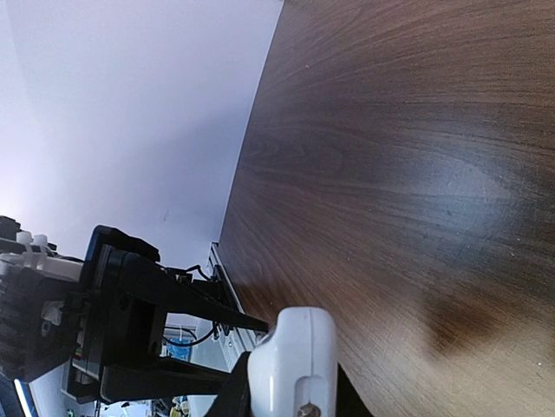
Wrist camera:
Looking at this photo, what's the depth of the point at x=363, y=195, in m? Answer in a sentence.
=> That's 0.251 m.
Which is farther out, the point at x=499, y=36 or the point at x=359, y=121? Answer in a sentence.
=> It's the point at x=359, y=121.
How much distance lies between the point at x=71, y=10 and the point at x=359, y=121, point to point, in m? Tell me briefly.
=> About 0.769 m, straight-line.
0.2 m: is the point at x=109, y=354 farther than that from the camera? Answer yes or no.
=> no
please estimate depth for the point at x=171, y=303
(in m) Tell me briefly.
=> Roughly 0.131 m from the viewpoint.
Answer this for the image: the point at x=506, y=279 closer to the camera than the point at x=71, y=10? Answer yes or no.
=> yes
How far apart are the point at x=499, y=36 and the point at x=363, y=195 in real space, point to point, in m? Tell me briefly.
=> Roughly 0.171 m.
